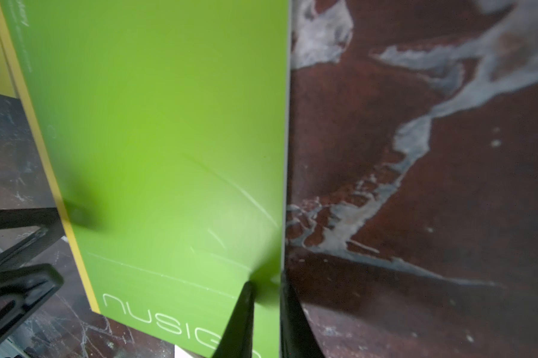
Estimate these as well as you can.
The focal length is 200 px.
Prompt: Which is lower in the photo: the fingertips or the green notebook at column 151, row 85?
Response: the fingertips

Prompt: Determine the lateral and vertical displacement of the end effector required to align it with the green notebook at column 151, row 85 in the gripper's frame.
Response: left: 4.8 centimetres, then up: 8.2 centimetres

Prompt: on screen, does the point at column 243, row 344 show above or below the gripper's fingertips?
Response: below

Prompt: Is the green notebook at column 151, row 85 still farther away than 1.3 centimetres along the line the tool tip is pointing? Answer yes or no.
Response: yes

